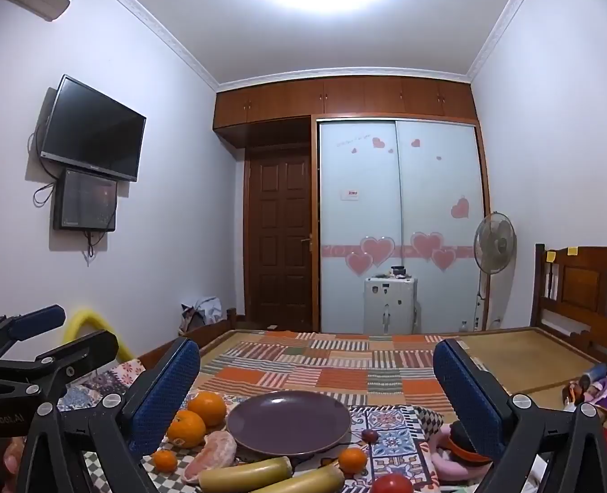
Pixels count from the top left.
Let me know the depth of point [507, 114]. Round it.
151 centimeters.

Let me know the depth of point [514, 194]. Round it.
158 centimeters.

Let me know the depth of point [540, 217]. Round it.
126 centimeters.

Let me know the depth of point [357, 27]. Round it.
166 centimeters.

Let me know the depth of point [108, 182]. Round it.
124 centimeters.

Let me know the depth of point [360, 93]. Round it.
228 centimeters.

